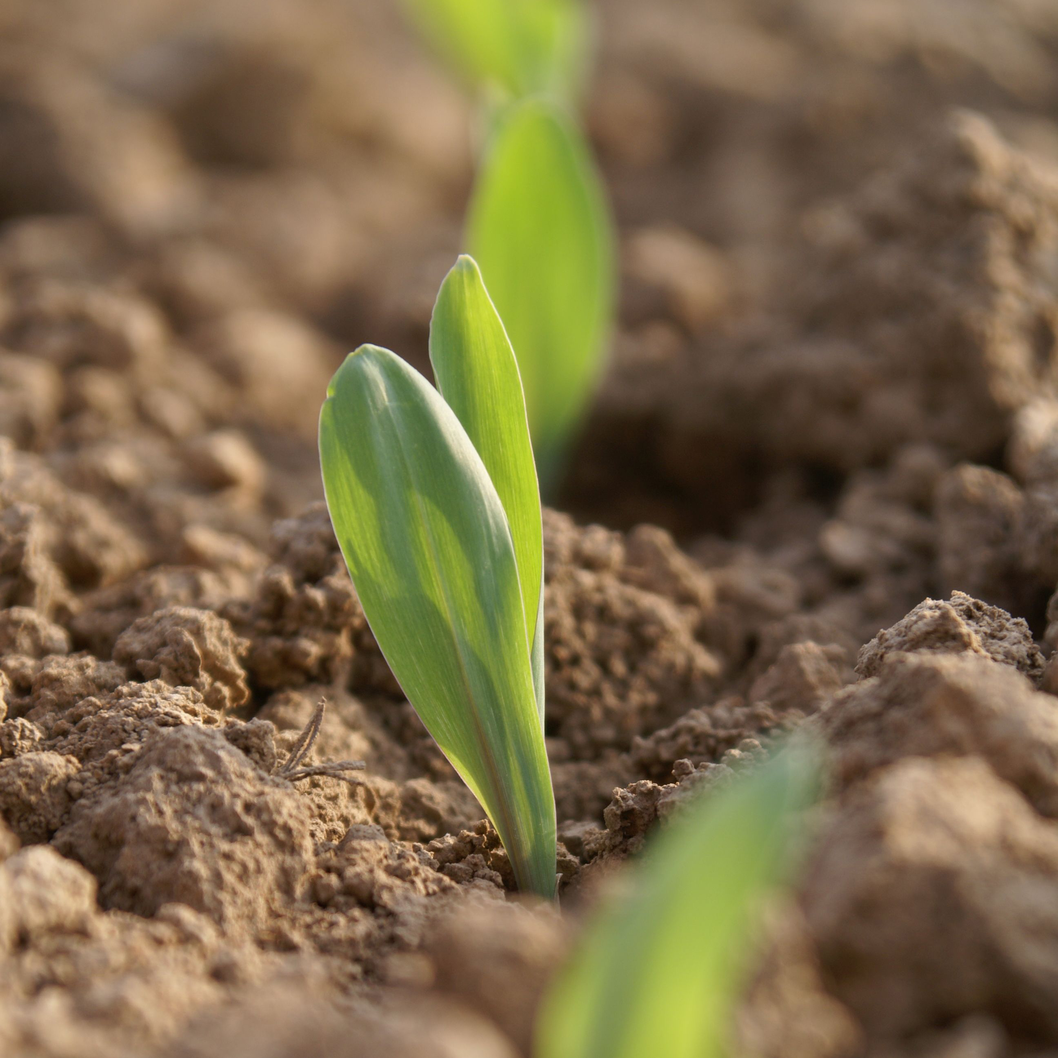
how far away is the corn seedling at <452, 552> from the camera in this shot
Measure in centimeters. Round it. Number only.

12

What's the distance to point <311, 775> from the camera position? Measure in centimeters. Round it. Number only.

13

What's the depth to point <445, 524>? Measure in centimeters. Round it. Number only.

12

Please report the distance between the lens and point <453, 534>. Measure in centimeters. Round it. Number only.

12

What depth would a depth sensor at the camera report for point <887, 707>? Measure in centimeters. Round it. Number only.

11

